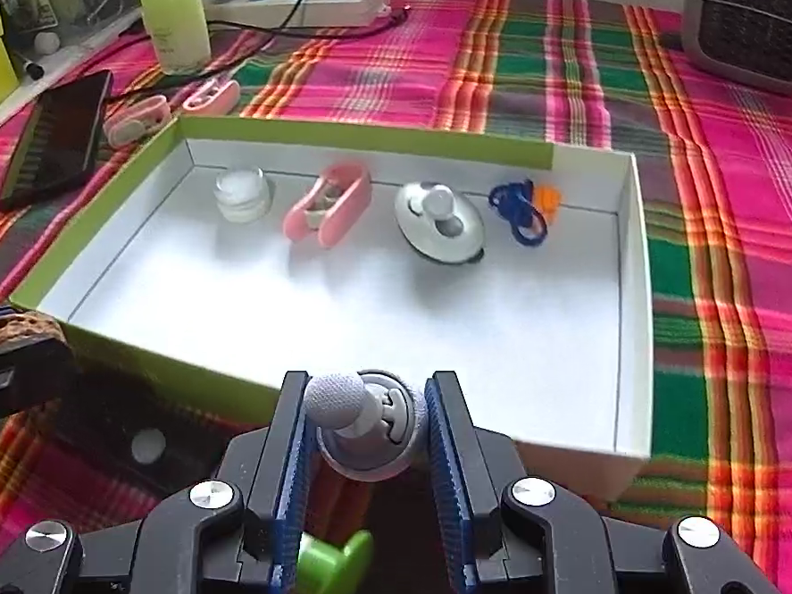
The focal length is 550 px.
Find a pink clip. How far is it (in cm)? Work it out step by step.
Location: (340, 194)
Endpoints: (303, 238), (364, 168)
Span in pixels = sqrt((364 - 303)^2 + (238 - 168)^2) = 93 px
True span ≈ 4.4 cm
Distance from the camera = focal length * true span / span in pixels = 550 * 4.4 / 93 = 26.0 cm
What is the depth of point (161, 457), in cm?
16.0
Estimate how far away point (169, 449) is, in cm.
16.2
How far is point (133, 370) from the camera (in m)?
0.18
